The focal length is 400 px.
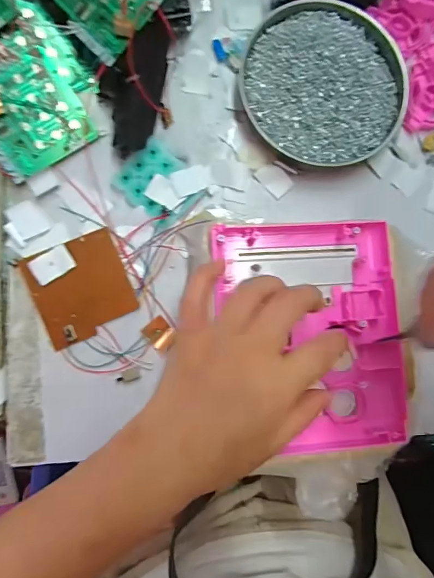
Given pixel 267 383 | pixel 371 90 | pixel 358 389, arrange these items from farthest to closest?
pixel 371 90, pixel 358 389, pixel 267 383

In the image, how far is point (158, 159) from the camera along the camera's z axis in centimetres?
32.3

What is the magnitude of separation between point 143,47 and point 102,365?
0.792ft

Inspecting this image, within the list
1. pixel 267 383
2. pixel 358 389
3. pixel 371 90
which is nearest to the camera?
pixel 267 383

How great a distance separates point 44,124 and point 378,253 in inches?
10.60

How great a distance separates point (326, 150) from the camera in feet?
1.08

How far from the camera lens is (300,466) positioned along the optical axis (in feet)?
0.96

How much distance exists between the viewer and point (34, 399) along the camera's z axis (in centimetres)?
30.8

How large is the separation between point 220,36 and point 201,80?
0.135 feet

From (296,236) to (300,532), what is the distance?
0.26 metres

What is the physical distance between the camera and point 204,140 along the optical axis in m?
0.34

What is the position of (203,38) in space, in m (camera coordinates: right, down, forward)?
(-0.011, -0.209, 0.340)

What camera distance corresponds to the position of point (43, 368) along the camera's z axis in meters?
0.31

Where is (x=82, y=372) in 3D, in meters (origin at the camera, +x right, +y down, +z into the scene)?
(-0.103, 0.064, 0.311)

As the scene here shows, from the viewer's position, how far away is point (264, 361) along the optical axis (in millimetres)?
229

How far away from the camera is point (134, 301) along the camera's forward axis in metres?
0.32

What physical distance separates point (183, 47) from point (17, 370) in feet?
0.95

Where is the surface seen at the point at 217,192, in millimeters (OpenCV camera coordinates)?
(1, -79, 331)

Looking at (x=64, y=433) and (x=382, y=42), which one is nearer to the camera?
(x=64, y=433)

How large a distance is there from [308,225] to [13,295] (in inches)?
9.10

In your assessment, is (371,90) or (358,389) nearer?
(358,389)

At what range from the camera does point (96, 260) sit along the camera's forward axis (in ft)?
1.03

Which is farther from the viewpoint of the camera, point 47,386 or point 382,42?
point 382,42
